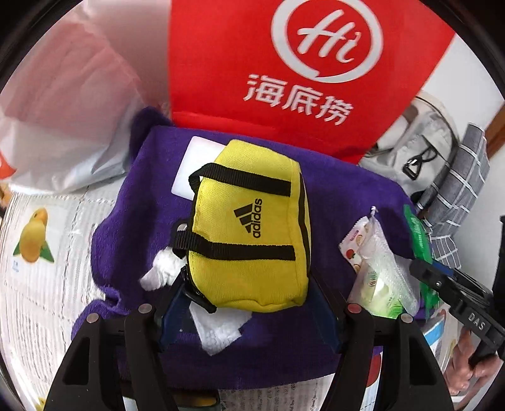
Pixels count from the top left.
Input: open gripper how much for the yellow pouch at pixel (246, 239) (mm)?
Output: About 72 millimeters
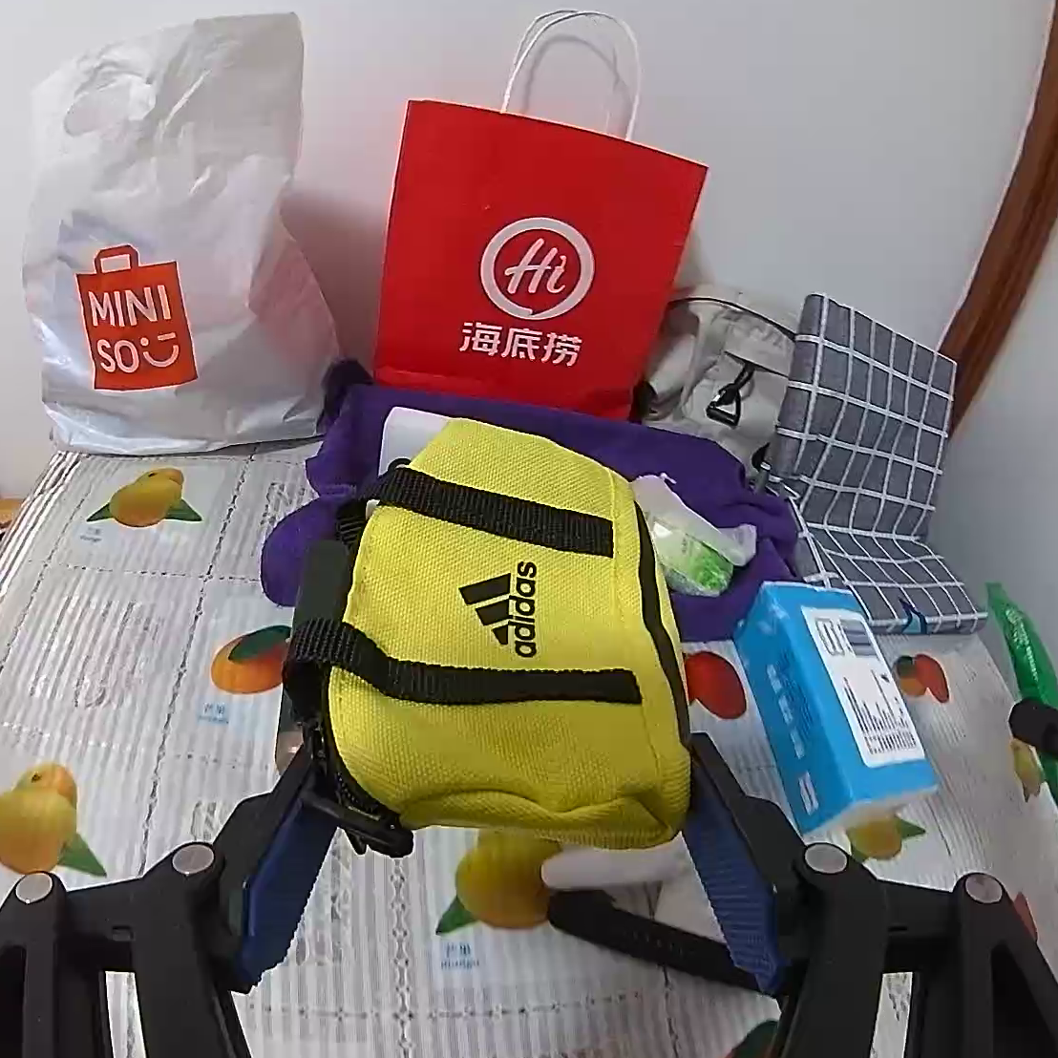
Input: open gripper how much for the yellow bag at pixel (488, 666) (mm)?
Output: About 78 millimeters
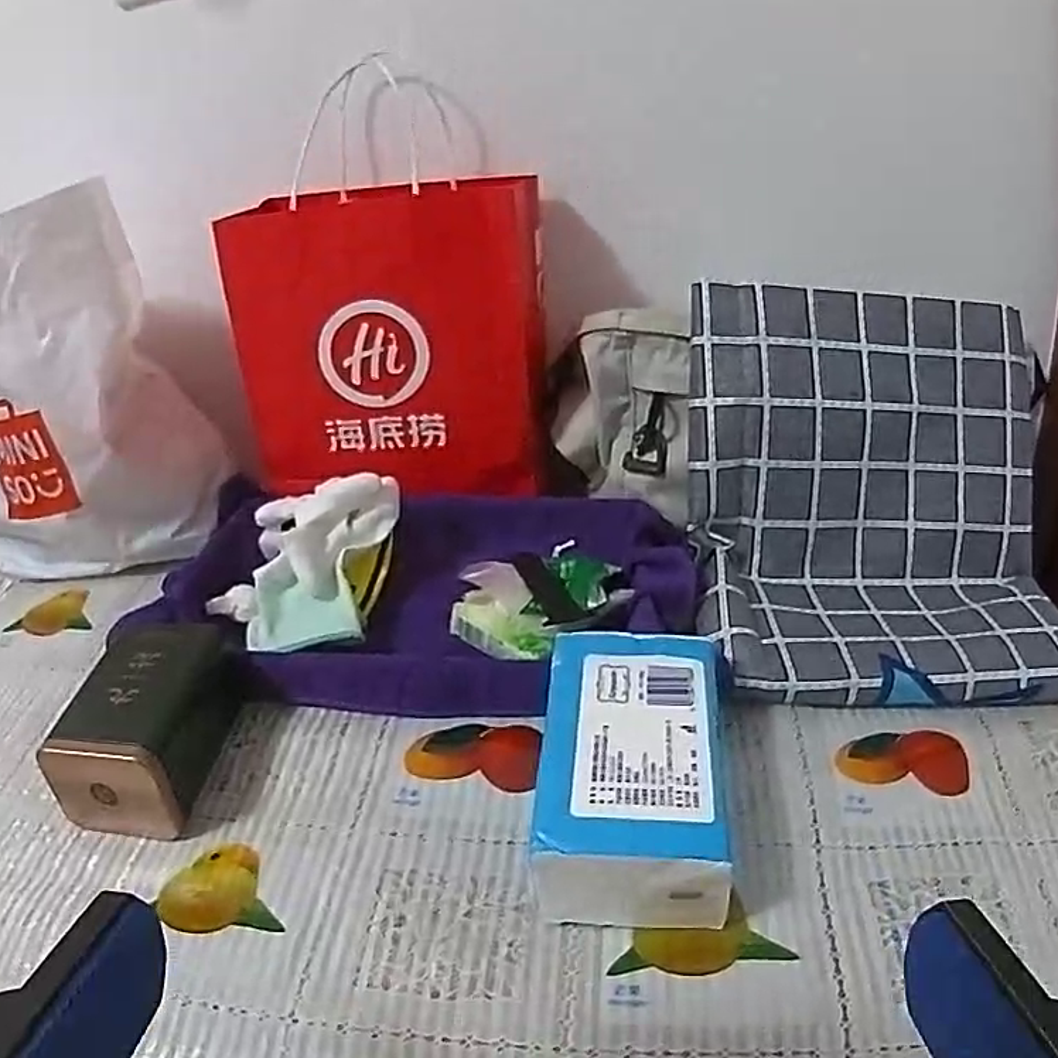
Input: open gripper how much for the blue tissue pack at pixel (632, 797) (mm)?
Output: About 88 millimeters
